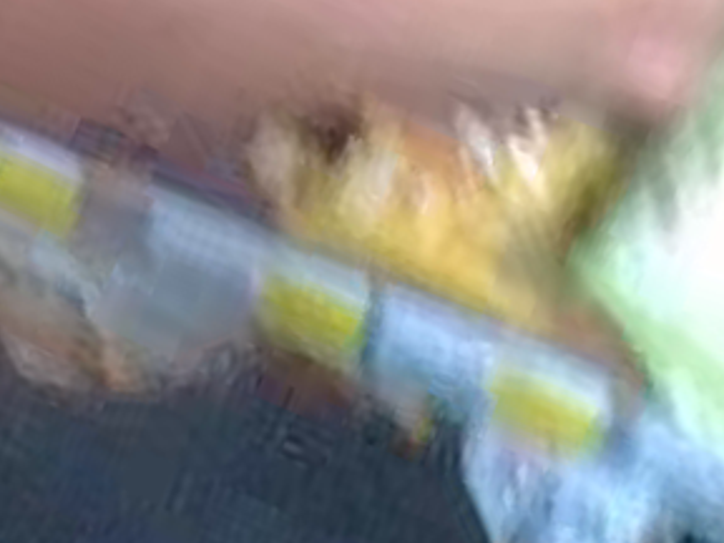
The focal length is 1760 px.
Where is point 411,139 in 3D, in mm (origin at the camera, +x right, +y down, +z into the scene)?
(15, -41, 543)

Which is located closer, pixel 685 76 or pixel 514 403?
pixel 685 76

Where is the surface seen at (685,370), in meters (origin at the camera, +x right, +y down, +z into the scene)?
(0.081, 0.025, 0.456)

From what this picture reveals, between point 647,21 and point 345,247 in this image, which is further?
point 345,247

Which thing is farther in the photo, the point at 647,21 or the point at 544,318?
the point at 544,318

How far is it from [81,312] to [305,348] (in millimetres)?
174

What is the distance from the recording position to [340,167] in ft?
1.806

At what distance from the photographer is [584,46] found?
43.0 cm

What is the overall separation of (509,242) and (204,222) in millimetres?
110

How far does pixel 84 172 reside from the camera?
60.0 cm

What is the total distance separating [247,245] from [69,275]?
0.572ft

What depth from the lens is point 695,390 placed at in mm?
460

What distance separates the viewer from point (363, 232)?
1.841 ft

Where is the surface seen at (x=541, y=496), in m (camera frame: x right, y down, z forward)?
(0.070, 0.089, 0.710)

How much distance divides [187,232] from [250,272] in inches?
1.00

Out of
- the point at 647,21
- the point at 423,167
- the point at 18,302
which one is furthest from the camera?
the point at 18,302

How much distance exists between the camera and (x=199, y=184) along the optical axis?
58.4 cm

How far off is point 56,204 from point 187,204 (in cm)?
5.3

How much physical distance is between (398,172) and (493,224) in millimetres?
34

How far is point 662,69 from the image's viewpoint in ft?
1.402

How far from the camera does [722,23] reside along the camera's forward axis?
0.418 m

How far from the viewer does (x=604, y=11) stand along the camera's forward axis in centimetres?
42.3

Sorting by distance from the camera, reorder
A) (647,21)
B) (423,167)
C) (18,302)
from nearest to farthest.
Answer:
(647,21) → (423,167) → (18,302)
